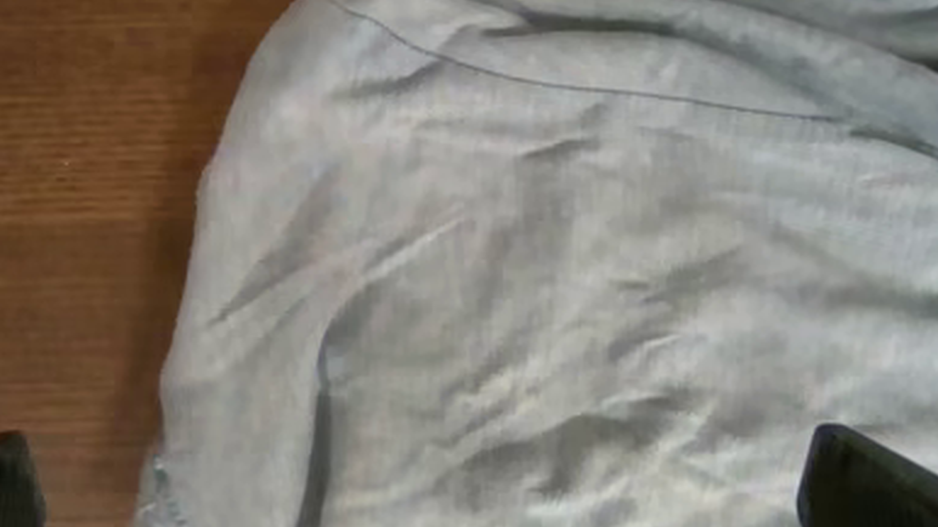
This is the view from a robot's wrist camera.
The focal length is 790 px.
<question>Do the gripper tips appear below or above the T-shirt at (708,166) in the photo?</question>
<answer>below</answer>
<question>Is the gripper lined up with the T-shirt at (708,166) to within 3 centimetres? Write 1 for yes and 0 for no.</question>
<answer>0</answer>
